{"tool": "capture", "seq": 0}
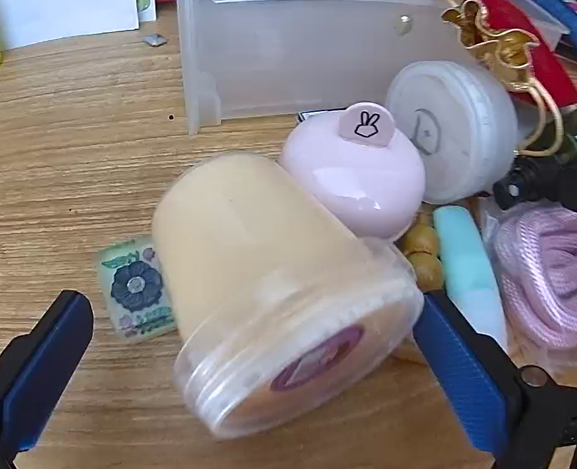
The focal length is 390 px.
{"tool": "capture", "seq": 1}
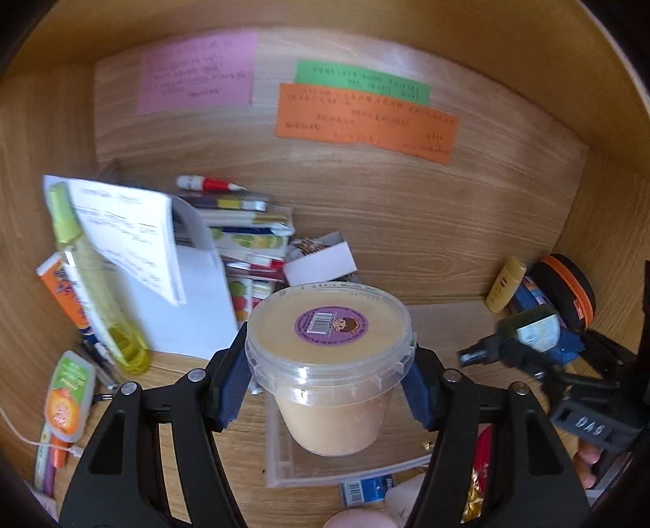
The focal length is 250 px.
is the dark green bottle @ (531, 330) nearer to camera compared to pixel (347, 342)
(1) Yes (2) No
(2)
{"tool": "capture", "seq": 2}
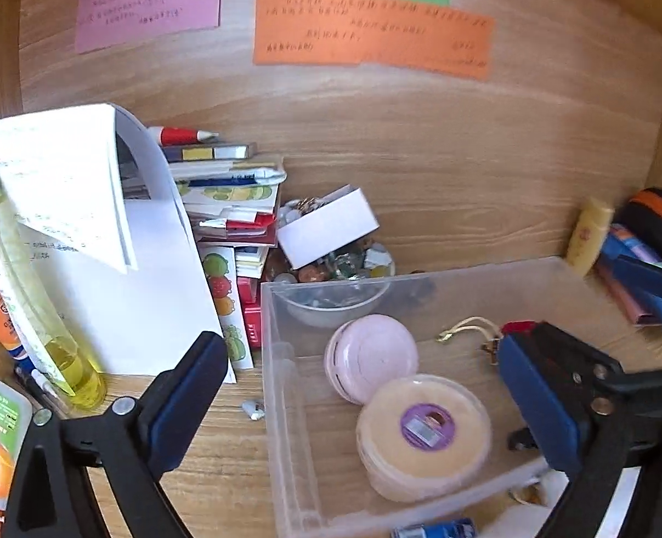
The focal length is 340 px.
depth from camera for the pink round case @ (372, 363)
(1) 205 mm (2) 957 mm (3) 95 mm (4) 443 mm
(1)
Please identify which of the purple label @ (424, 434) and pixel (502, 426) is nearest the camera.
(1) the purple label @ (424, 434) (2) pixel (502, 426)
(1)
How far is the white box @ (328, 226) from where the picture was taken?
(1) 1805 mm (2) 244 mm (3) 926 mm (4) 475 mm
(2)
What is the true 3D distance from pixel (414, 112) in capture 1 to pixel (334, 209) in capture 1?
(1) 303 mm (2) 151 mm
(2)
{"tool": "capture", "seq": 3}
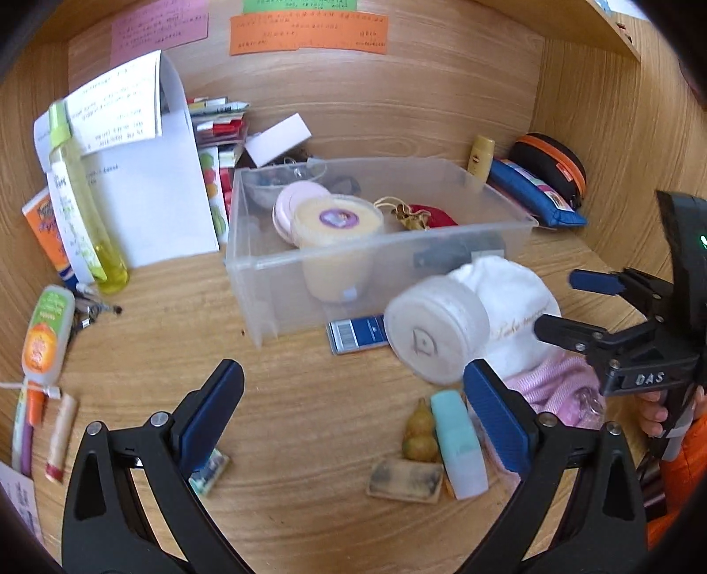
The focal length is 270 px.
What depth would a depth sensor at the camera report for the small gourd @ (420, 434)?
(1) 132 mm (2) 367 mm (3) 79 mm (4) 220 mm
(1)
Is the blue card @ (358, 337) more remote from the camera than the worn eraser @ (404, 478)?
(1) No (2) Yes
(2)
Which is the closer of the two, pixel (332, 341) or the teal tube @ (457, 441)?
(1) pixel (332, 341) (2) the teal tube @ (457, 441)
(2)
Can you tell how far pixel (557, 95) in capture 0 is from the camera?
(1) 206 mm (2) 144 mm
(2)
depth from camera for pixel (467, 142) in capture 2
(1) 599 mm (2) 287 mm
(2)
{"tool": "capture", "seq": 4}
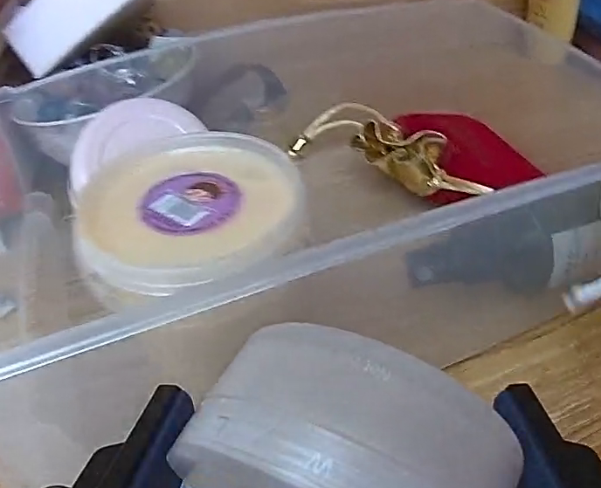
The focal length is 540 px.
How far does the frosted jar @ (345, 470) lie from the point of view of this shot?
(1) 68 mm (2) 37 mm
(1)
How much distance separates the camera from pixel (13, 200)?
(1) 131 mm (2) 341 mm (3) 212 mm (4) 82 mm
(3)
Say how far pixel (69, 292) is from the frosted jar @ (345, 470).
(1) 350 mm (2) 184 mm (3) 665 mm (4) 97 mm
(2)
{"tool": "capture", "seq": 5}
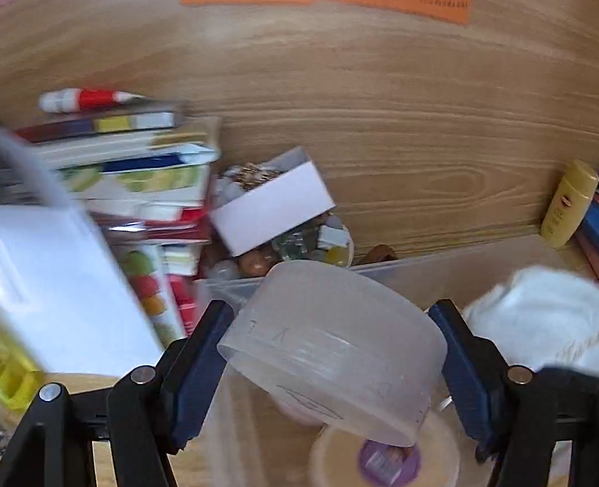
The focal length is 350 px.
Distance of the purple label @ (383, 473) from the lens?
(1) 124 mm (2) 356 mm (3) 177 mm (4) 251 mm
(1)
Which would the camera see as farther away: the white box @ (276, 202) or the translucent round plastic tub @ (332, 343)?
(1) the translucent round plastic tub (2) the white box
(2)
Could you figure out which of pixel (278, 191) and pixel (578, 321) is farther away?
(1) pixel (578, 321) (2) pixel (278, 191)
(2)
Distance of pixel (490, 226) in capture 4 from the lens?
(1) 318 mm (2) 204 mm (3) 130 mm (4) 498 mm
(3)
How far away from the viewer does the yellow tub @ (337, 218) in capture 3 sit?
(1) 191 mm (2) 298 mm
(1)
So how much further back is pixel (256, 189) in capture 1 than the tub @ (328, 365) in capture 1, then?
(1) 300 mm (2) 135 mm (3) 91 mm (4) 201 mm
(4)
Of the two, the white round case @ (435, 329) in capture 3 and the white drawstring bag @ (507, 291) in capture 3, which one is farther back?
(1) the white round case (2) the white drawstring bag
(2)
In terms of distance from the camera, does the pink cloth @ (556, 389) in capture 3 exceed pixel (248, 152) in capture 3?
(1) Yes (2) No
(2)
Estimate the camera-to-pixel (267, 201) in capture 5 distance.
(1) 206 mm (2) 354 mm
(1)
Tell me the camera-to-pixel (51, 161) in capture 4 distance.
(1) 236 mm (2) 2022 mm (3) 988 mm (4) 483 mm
(1)
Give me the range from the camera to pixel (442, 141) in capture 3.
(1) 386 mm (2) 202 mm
(1)
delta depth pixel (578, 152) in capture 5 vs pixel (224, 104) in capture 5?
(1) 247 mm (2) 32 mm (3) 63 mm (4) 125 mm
(3)
